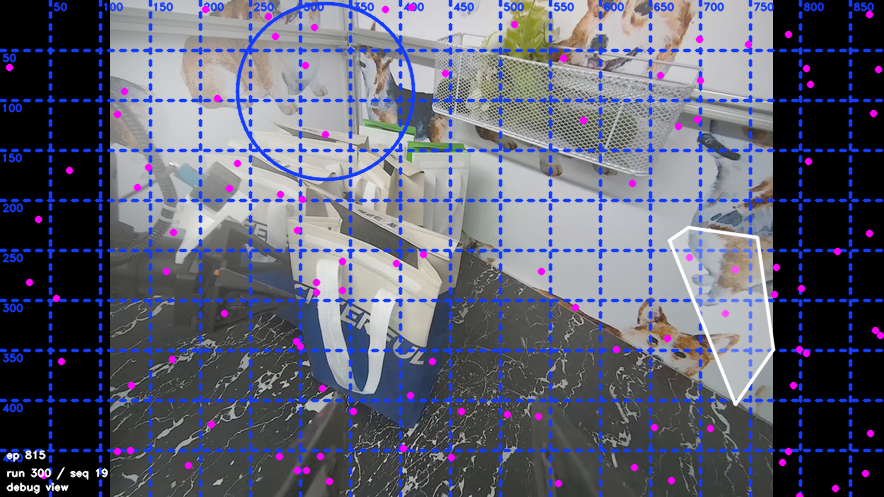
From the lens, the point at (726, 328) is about 48.8 cm away.
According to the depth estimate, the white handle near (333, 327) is 30.4 cm from the camera.
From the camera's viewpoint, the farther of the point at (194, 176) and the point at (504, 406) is the point at (504, 406).
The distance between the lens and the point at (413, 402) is 35.3 cm.
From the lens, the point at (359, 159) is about 48.1 cm away.
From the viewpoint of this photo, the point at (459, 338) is 53.5 cm away.
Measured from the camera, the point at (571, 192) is 56.7 cm away.
